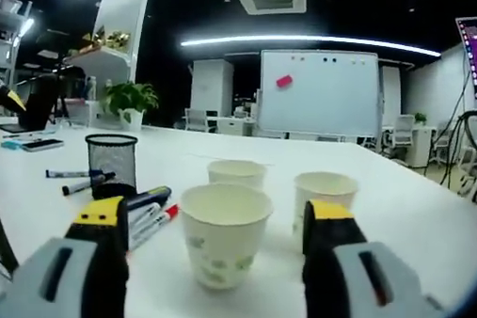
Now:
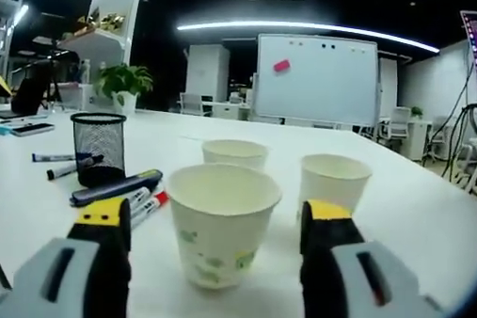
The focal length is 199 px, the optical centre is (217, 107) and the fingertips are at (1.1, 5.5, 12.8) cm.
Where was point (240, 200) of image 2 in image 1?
[239, 213]
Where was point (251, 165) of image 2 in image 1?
[250, 183]
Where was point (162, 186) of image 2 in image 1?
[171, 202]
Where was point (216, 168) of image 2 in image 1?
[220, 188]
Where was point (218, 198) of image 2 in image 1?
[221, 212]
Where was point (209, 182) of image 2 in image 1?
[213, 199]
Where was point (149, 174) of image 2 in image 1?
[158, 191]
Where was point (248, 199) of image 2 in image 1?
[246, 212]
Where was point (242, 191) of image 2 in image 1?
[241, 206]
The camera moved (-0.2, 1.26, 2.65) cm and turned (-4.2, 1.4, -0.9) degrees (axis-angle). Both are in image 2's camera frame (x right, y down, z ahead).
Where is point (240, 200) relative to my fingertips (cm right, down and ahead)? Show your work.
Same point in image 1: (239, 213)
Lens distortion: too large to triangulate
Depth ≈ 13.8 cm
Right of the camera ≈ 1.7 cm
Down from the camera ≈ 7.1 cm
Offset = (right, down, depth) - fingertips = (1.7, 7.1, 13.8) - (1.1, 5.5, 12.8) = (0.6, 1.6, 1.0) cm
Would the fingertips close on that exact spot? maybe
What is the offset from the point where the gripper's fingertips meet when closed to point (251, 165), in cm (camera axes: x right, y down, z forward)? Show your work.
Same point in image 1: (250, 183)
Lens distortion: small
Without the rotation = (250, 183) rotated by (4.2, -1.4, 0.9) degrees = (243, 167)
Shift in x = 243 - 251 = -8 px, too small to triangulate
Depth ≈ 18.3 cm
Right of the camera ≈ 3.3 cm
Down from the camera ≈ 5.5 cm
Offset = (right, down, depth) - fingertips = (3.3, 5.5, 18.3) - (1.1, 5.5, 12.8) = (2.2, 0.0, 5.5) cm
Would the fingertips close on that exact spot? no
